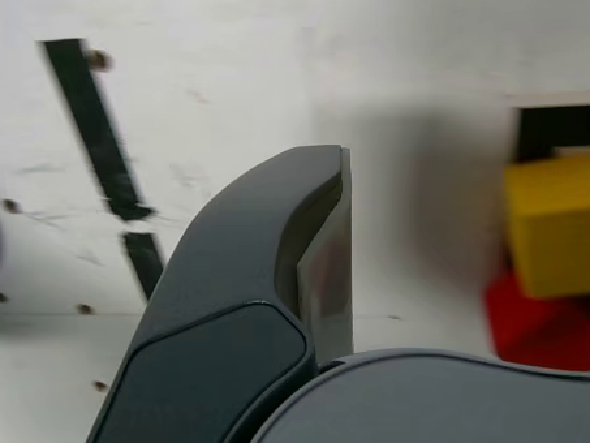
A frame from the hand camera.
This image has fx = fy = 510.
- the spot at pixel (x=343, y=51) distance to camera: 192 mm
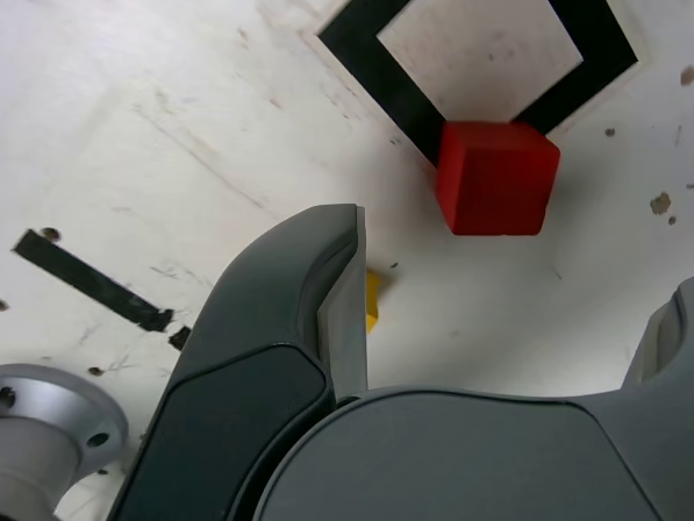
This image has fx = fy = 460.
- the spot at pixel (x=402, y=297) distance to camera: 271 mm
